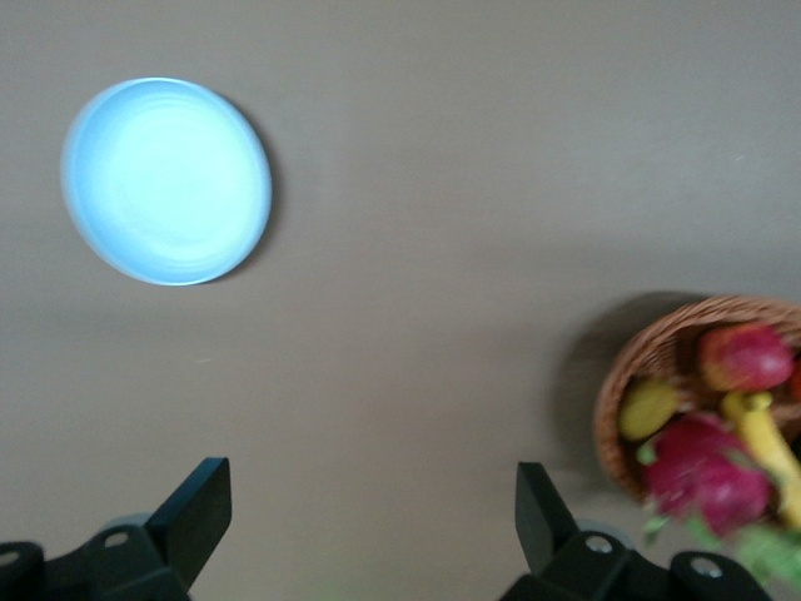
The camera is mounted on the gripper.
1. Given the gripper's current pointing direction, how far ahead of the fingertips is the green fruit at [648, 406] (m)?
0.303 m
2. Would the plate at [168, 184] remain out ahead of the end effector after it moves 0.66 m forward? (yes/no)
No
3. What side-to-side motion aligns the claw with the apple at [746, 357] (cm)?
32.8 cm right
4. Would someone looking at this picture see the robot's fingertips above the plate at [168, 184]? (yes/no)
No
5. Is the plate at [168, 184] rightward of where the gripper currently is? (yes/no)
No
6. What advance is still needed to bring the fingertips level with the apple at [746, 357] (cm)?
28.3 cm
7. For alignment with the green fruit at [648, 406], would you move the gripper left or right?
Right
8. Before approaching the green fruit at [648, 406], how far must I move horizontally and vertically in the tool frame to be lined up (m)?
0.249 m right, 0.063 m down
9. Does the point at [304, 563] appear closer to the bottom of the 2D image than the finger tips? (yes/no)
Yes
